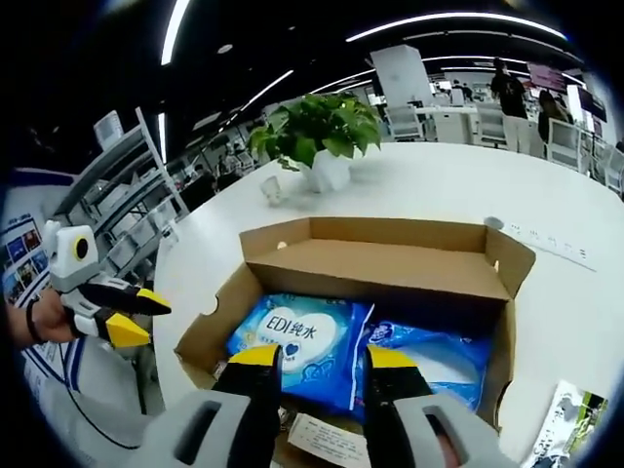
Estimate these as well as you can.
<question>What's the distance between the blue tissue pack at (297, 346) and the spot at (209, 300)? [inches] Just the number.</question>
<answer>10.8</answer>
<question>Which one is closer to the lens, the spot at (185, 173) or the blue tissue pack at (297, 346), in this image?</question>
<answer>blue tissue pack at (297, 346)</answer>
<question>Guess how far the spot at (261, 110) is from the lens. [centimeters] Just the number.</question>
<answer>475.2</answer>
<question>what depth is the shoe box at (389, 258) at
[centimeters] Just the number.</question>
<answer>23.1</answer>
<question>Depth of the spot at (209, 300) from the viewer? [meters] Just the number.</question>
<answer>0.368</answer>
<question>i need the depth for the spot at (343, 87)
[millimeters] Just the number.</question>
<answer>4312</answer>
